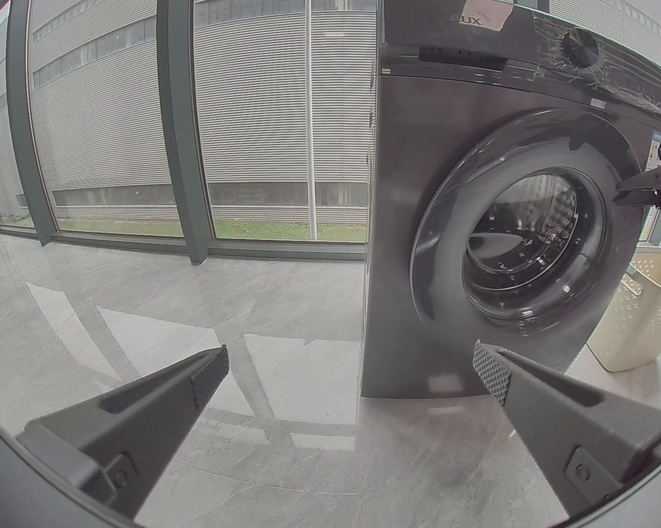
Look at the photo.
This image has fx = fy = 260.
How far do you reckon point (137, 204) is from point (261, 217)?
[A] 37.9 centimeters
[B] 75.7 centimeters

[B]

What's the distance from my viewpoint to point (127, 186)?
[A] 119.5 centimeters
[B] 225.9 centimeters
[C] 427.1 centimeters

[A]

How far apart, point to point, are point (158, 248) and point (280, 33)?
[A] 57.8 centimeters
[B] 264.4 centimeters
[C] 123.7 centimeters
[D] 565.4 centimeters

[C]

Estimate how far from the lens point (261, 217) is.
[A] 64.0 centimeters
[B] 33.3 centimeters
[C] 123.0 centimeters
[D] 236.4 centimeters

[C]

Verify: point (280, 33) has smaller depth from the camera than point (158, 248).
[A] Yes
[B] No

[A]

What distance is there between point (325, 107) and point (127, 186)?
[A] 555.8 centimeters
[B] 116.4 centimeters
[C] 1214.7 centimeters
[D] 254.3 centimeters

[B]

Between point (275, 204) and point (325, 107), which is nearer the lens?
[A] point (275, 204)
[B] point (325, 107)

[B]

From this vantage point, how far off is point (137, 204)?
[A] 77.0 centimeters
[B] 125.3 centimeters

[B]

